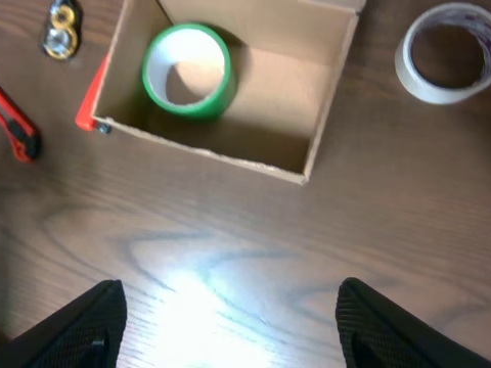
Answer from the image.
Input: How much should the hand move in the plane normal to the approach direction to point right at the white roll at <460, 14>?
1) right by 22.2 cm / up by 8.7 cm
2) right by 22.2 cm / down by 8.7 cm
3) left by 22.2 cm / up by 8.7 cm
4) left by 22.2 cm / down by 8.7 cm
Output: 1) right by 22.2 cm / up by 8.7 cm
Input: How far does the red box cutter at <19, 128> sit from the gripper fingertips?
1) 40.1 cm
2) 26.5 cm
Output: 1) 40.1 cm
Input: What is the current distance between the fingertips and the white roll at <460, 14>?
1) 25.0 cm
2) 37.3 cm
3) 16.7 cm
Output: 2) 37.3 cm
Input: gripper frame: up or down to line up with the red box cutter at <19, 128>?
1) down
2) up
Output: 1) down
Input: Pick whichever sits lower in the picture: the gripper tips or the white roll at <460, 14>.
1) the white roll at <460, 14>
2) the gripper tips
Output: 2) the gripper tips
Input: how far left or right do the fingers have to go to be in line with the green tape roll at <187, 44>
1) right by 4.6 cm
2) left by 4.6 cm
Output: 2) left by 4.6 cm
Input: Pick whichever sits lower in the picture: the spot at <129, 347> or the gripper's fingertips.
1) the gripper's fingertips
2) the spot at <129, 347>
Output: 2) the spot at <129, 347>
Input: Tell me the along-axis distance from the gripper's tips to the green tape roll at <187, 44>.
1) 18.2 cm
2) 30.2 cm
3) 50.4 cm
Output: 2) 30.2 cm
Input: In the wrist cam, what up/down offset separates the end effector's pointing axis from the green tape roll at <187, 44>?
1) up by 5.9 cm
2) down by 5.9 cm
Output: 1) up by 5.9 cm
